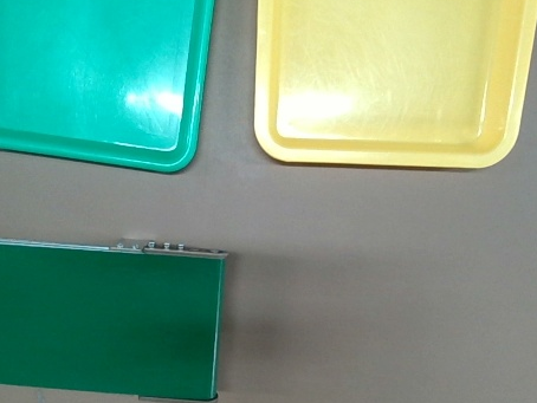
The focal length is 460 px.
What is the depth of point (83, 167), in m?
0.49
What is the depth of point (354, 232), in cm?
50.3
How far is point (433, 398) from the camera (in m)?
0.54
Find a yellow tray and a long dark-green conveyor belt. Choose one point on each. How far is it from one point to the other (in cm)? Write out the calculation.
Yellow tray: pixel (381, 156), depth ≈ 46.6 cm
Long dark-green conveyor belt: pixel (26, 325), depth ≈ 46.0 cm
Difference in the image plane ≈ 39.8 cm
Depth difference = 46.6 − 46.0 = 0.6 cm
Total distance = √(difference in the image plane² + depth difference²) = √(39.8² + 0.6²) = 39.8 cm
